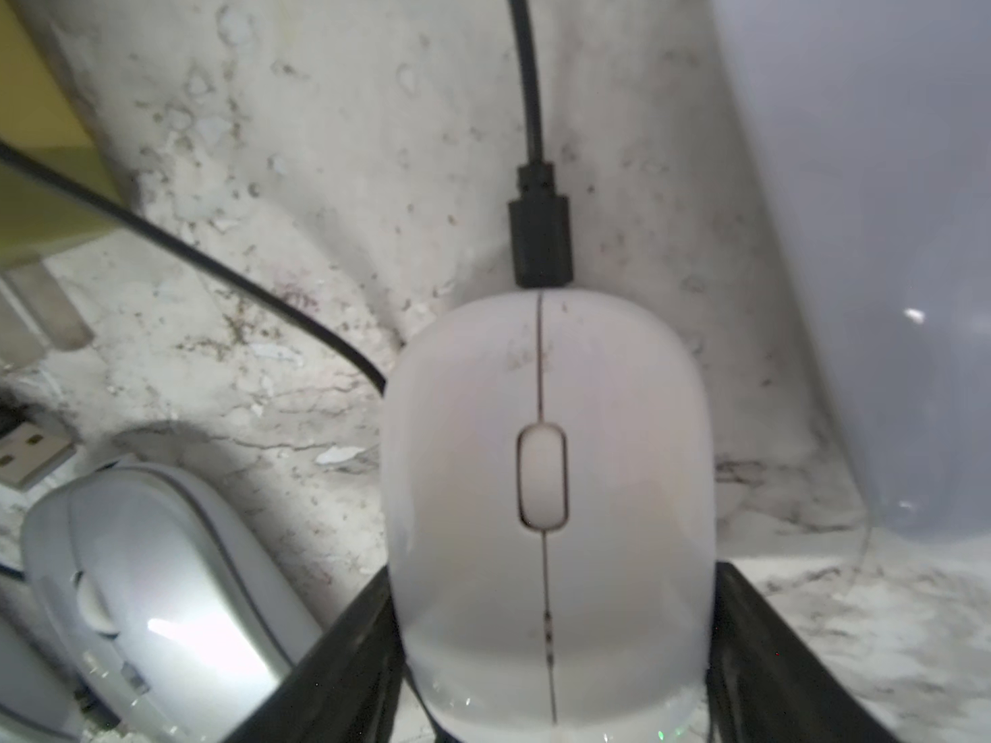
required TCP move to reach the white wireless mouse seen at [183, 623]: left by 0.081 meters, down by 0.010 meters, back by 0.000 meters
